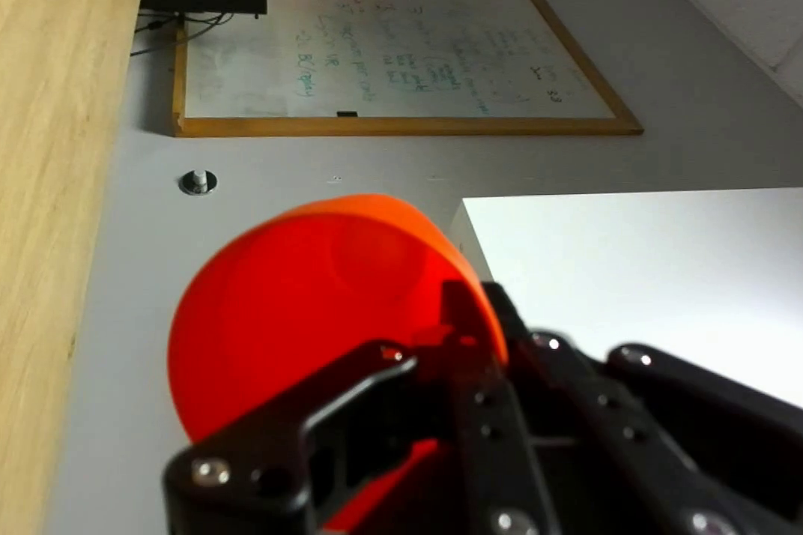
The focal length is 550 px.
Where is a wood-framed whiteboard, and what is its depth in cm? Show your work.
Location: (350, 65)
Edges: (174, 66), (593, 64)
Size in the image = √((593 − 174)² + (66 − 64)²) = 419 px
Physical size ≈ 102.1 cm
Distance from the camera = focal length × physical size / size in the image = 550 × 102.1 / 419 = 134.0 cm
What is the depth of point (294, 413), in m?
0.100
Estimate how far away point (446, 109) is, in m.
1.241
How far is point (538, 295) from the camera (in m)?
0.677
